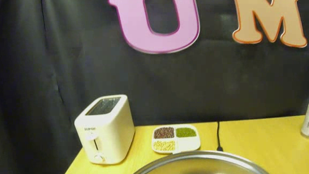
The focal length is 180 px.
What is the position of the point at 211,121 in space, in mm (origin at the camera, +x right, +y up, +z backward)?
(221, -142, -618)

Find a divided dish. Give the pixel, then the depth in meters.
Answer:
[175, 137], 0.517 meters

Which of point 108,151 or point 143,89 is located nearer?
point 108,151

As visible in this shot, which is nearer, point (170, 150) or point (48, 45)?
point (170, 150)

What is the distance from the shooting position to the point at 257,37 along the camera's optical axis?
0.48 metres

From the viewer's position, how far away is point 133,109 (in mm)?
624

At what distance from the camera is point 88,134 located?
38.9cm

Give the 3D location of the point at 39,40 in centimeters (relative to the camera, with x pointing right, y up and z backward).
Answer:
(-43.5, 23.8, -55.4)

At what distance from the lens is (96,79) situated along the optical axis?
0.60 metres

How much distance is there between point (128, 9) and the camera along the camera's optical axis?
50.9 centimetres

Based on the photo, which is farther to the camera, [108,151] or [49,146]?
[49,146]

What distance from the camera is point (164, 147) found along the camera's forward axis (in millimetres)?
472

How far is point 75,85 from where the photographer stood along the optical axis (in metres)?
0.61

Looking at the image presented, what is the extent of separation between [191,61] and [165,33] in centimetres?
12.9

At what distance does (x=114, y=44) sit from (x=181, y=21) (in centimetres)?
23.2

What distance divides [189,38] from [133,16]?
193 mm

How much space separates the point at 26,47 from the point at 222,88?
73.0cm

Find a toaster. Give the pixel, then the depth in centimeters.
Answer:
(105, 128), 39.0 centimeters

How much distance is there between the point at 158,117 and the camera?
0.63 metres
